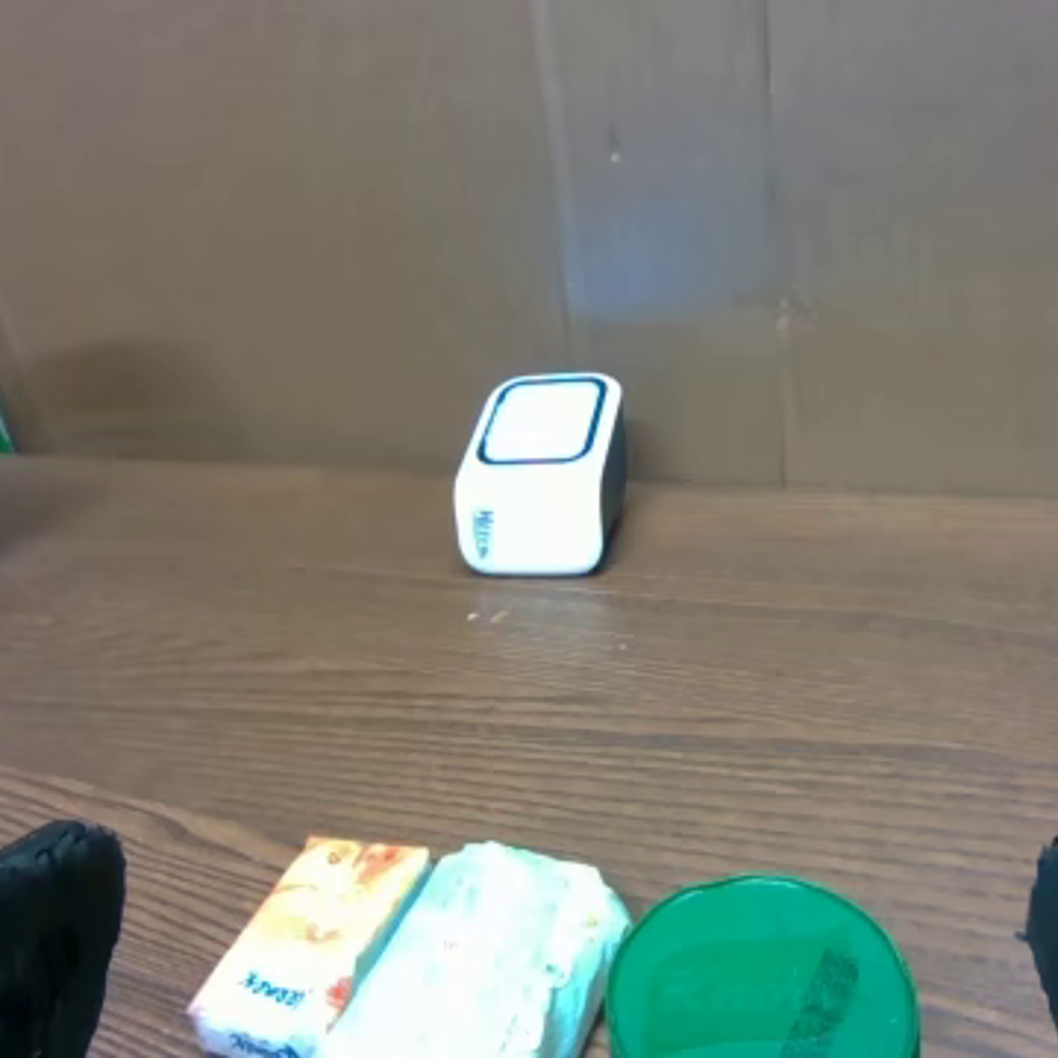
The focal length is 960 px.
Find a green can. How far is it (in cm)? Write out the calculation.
Location: (759, 971)
Opposite edges: (615, 966), (906, 966)
Span in the image = 906 - 615 = 291 px
True span ≈ 6.2 cm
Depth = focal length × true span / span in the image = 960 × 6.2 / 291 = 20.5 cm
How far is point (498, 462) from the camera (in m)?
0.566
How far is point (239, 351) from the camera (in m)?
0.805
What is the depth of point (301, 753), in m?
0.437
